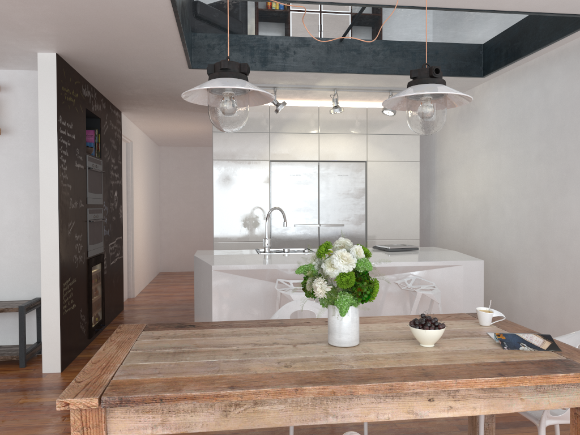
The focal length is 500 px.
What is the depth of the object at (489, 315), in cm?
240.7
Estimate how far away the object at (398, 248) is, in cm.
459.0
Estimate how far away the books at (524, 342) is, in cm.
211.2
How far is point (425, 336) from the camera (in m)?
2.025
